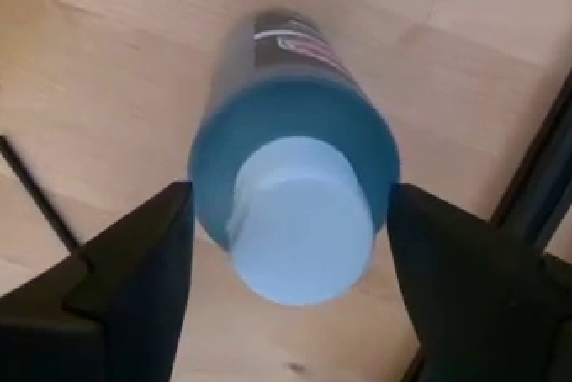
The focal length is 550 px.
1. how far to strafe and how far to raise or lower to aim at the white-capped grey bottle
Just 0.1 cm left and 1.2 cm up.
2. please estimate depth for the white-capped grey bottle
10.6 cm.
